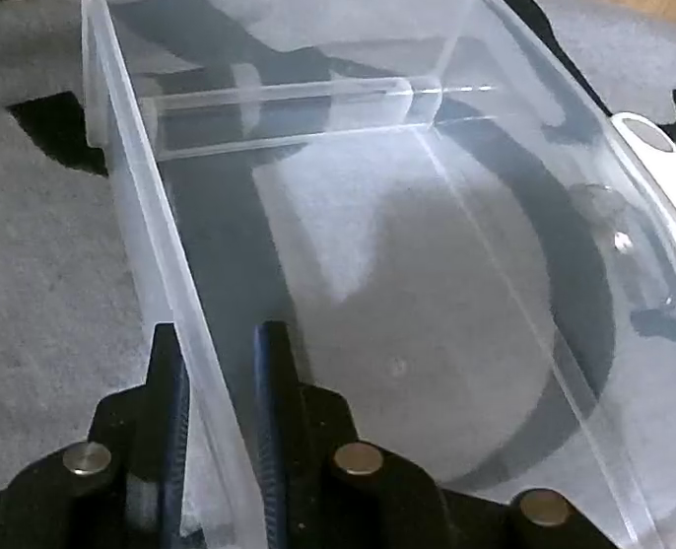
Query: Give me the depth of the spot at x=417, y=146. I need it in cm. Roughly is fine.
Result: 26 centimeters
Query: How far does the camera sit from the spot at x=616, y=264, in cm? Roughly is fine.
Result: 21 centimeters
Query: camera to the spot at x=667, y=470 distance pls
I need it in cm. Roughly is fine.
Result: 20 centimeters
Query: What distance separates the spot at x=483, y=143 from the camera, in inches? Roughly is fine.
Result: 10 inches
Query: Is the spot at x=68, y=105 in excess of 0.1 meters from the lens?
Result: yes
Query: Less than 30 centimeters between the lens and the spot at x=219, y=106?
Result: yes
